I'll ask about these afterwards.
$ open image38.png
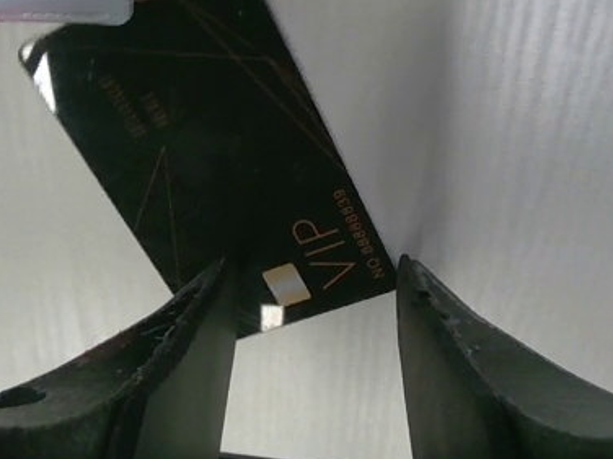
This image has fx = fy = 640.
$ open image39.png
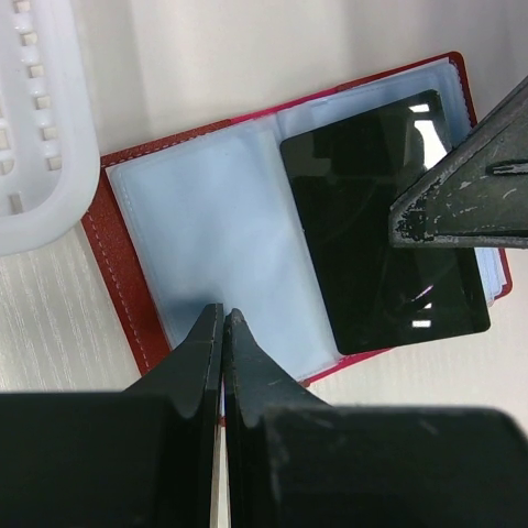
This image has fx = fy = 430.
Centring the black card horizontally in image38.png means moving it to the right.
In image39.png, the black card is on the right.
